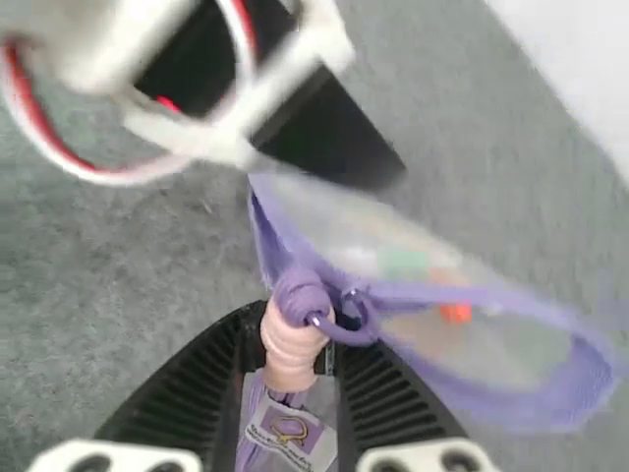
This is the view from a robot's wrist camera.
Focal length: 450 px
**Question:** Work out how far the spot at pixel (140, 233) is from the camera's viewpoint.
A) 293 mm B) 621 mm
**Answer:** A)

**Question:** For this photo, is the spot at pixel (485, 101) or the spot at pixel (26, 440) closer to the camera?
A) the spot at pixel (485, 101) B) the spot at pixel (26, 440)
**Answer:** B)

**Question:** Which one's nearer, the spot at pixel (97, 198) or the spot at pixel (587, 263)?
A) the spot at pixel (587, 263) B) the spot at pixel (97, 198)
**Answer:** B)

